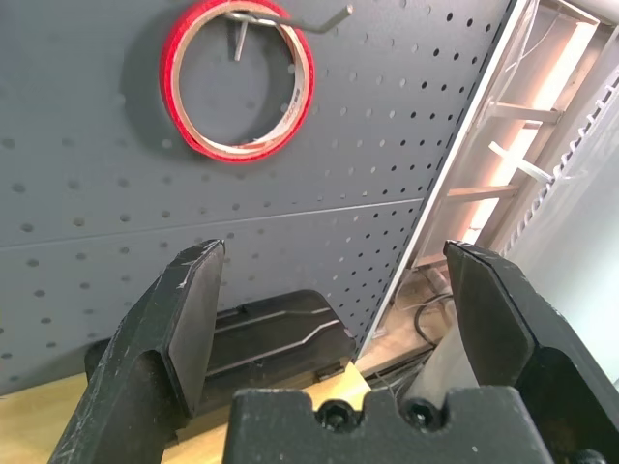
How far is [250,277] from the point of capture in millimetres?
296

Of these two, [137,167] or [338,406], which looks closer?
[338,406]

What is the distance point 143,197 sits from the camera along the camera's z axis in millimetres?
218

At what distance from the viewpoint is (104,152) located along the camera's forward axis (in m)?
0.195

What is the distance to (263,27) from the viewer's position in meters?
0.199

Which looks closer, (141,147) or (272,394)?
(272,394)

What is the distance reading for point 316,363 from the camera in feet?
0.969

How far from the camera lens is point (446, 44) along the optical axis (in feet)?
0.900

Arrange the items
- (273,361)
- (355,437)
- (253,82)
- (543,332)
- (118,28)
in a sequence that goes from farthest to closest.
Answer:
(273,361) → (253,82) → (118,28) → (543,332) → (355,437)

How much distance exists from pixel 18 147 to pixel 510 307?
208 mm

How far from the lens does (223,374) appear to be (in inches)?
10.53

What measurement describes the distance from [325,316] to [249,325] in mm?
69

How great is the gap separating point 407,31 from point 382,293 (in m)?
0.257

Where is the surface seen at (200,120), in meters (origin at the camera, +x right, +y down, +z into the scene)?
(-0.058, -0.061, 0.210)

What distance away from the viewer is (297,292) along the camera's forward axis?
333 mm

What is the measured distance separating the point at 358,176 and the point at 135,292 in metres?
0.181

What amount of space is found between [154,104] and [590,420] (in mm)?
207

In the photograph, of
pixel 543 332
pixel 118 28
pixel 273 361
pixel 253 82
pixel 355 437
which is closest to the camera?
pixel 355 437

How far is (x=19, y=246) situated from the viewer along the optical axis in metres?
0.197

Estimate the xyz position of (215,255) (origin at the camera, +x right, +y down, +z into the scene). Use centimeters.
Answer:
(-2.7, 0.8, 11.4)

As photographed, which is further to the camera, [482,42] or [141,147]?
[482,42]

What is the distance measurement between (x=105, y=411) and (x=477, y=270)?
0.092 meters

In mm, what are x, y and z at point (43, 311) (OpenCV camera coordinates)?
(-156, 49, 223)
